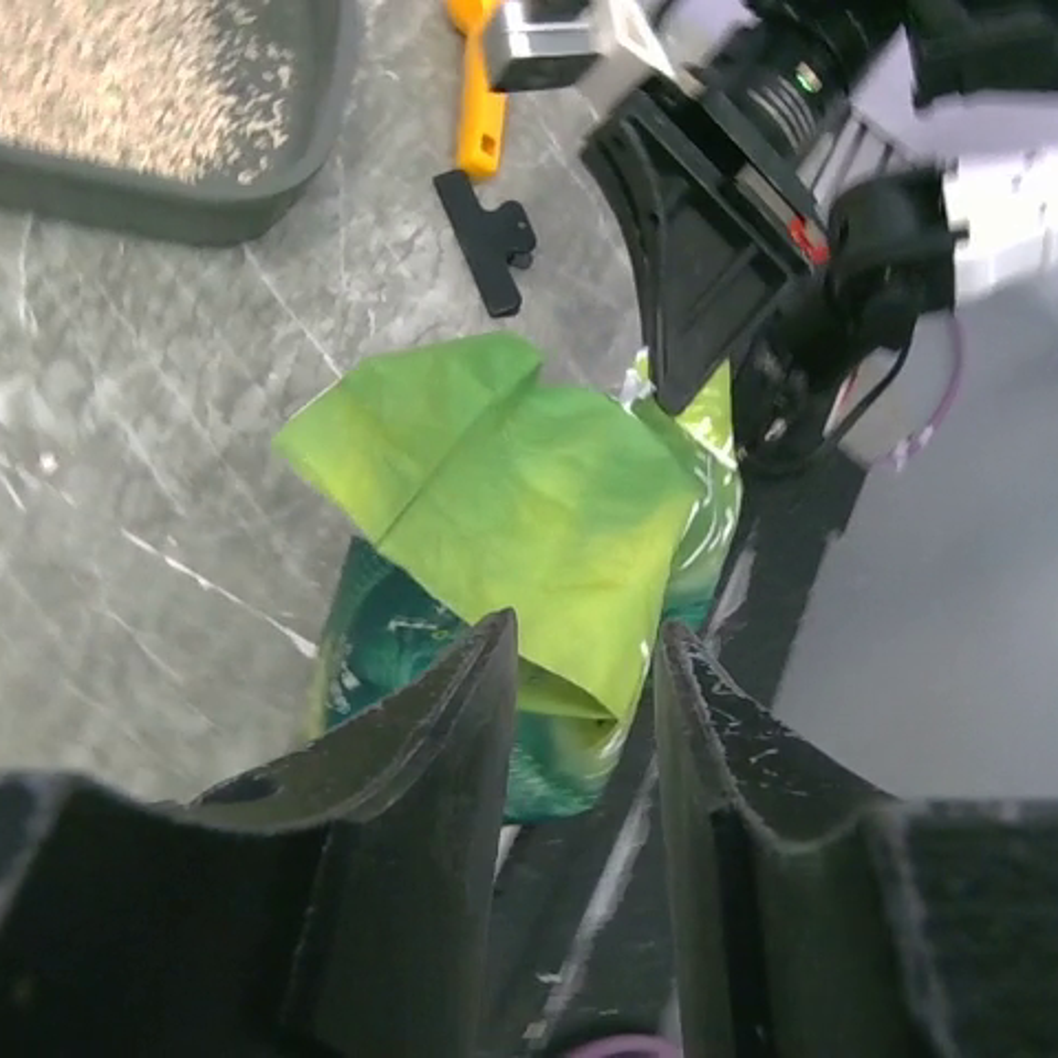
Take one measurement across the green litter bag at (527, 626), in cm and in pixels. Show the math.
Physical span ~ 16.7 cm
Edge pixels: (494, 336), (549, 816)
Span in the image = sqrt((549 - 494)**2 + (816 - 336)**2) = 483 px
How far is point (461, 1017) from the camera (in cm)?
11.4
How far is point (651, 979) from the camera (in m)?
0.412
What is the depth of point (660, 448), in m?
0.302
